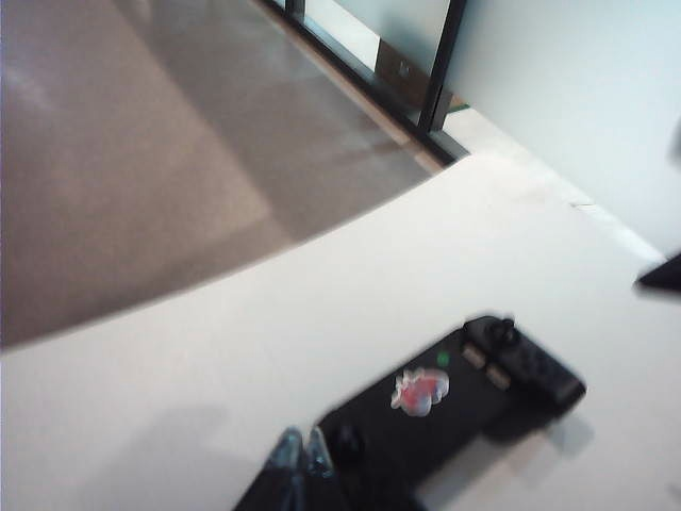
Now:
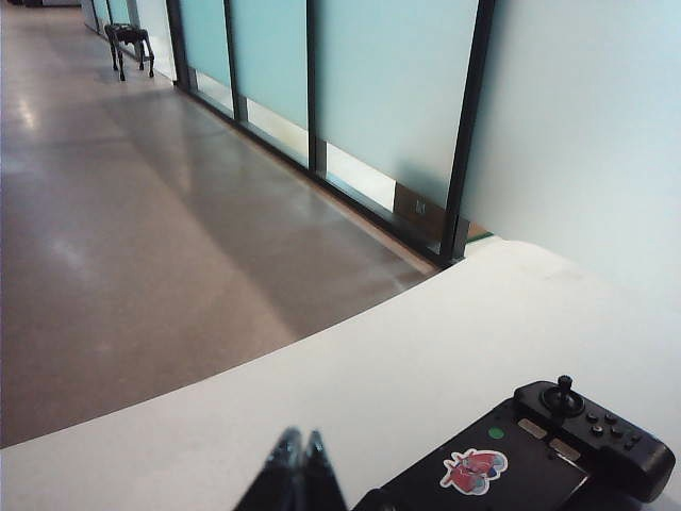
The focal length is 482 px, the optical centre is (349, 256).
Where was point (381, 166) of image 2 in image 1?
[366, 20]
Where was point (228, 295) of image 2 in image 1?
[198, 154]
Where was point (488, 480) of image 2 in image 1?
[431, 404]
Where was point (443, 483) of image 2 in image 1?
[393, 405]
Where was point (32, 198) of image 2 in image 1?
out of view
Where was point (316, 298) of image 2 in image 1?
[289, 164]
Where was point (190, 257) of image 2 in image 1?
[156, 107]
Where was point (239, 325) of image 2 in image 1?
[211, 187]
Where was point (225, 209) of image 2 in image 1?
[191, 52]
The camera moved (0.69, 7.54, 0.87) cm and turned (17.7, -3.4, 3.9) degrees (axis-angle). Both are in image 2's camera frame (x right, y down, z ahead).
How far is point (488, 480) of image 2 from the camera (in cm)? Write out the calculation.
Same point in image 1: (431, 404)
Lens distortion: small
Without the rotation = (431, 404) rotated by (-17.7, 3.4, -3.9) degrees = (494, 586)
Disparity in y = 586 - 480 = 106 px
Pixels from centre = 586 - 256 = 330 px
Depth = (focal length · move down - pixels from centre · move ahead) / disparity = (482 · 7.54 - 330 · 0.87) / 106 = (3634.28 - 287.1) / 106 = 3347.18 / 106 = 31.6 cm
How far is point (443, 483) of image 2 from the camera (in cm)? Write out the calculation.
Same point in image 1: (393, 405)
Lens distortion: small
Without the rotation = (393, 405) rotated by (-17.7, 3.4, -3.9) degrees = (449, 589)
Disparity in y = 589 - 483 = 106 px
Pixels from centre = 589 - 256 = 333 px
Depth = (focal length · move down - pixels from centre · move ahead) / disparity = (482 · 7.54 - 333 · 0.87) / 106 = (3634.28 - 289.71) / 106 = 3344.57 / 106 = 31.6 cm
